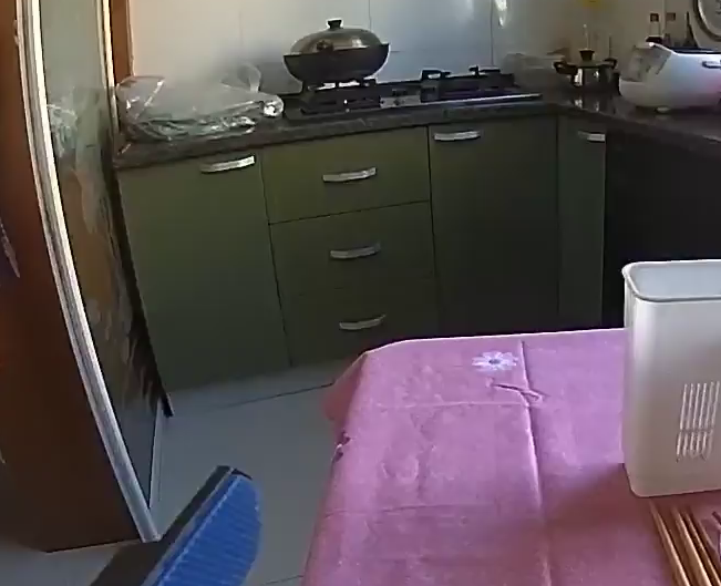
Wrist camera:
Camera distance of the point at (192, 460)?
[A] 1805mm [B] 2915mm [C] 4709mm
[A] 1805mm
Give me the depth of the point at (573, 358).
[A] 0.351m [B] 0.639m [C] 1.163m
[B] 0.639m
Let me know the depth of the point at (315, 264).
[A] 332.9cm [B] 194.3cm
[B] 194.3cm
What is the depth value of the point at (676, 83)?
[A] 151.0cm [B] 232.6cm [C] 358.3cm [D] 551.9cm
[A] 151.0cm
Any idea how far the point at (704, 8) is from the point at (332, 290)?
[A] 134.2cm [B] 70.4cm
[A] 134.2cm
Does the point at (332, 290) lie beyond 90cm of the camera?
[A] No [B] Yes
[B] Yes
